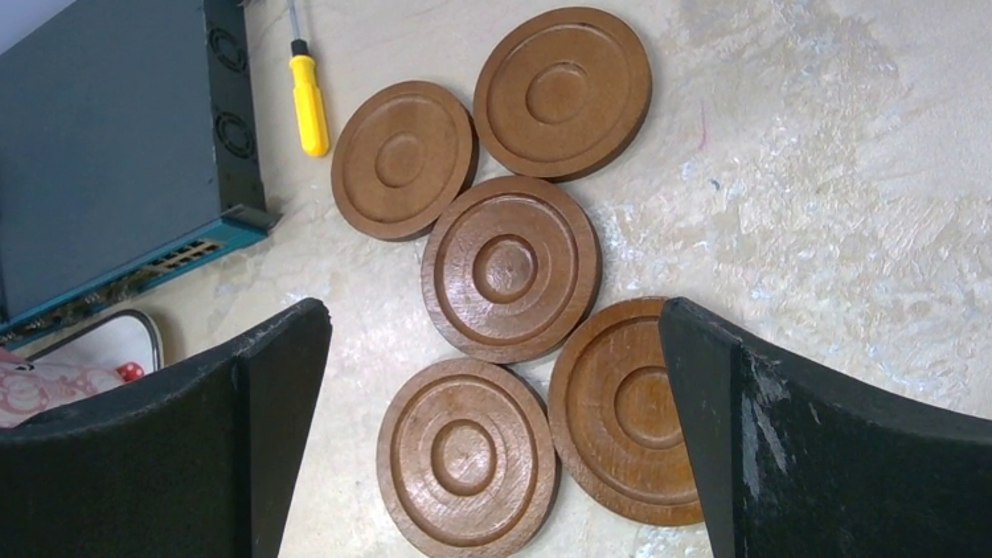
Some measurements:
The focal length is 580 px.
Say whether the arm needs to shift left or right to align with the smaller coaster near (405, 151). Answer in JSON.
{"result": "left"}
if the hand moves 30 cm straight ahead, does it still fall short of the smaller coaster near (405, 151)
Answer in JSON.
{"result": false}
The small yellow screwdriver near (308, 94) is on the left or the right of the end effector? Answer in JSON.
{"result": "left"}
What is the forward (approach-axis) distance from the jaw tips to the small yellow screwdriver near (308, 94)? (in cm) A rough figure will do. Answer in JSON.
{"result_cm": 27}
